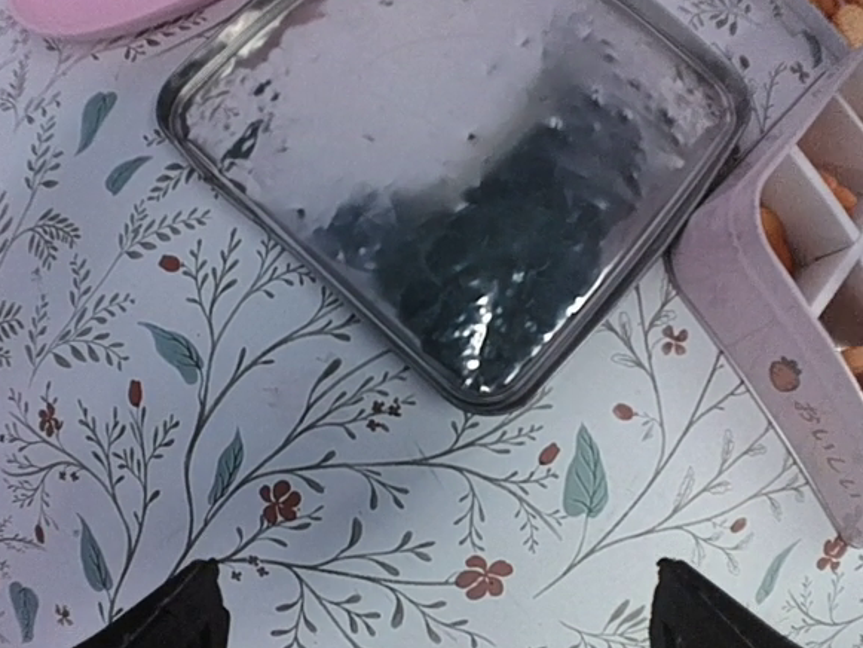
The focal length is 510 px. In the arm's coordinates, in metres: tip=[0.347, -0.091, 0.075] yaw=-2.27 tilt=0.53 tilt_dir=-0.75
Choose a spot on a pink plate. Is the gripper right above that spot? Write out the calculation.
Pink plate: pixel (52, 12)
Going straight down, the gripper lands at: (433, 510)
Offset right in the picture: about -0.186 m
Offset up in the picture: about 0.218 m
Picture right, in the arm's axes = (cos(yaw), sin(yaw)) = (cos(-2.27), sin(-2.27)) = (-0.644, -0.765)
Picture up, in the arm's axes = (-sin(yaw), cos(yaw)) = (0.765, -0.644)
Move = offset right * picture right + offset up * picture up = -0.186 * (-0.644, -0.765) + 0.218 * (0.765, -0.644) = (0.287, 0.002) m
Goal = tip + move = (0.347, -0.091) + (0.287, 0.002) = (0.634, -0.089) m
Length of the move = sqrt(0.287^2 + 0.002^2) = 0.287 m
Lined up (within 0.02 m)? 0.287 >= 0.02, so no
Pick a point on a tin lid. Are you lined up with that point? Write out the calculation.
Tin lid: pixel (479, 159)
Going straight down, the gripper lands at: (433, 510)
Offset right in the picture: about 0.017 m
Offset up in the picture: about 0.123 m
Picture right, in the arm's axes = (cos(yaw), sin(yaw)) = (cos(-2.27), sin(-2.27)) = (-0.644, -0.765)
Picture up, in the arm's axes = (-sin(yaw), cos(yaw)) = (0.765, -0.644)
Move = offset right * picture right + offset up * picture up = 0.017 * (-0.644, -0.765) + 0.123 * (0.765, -0.644) = (0.083, -0.092) m
Goal = tip + move = (0.347, -0.091) + (0.083, -0.092) = (0.430, -0.183) m
Length of the move = sqrt(0.083^2 + (-0.092)^2) = 0.124 m
Lined up (within 0.02 m)? 0.124 >= 0.02, so no
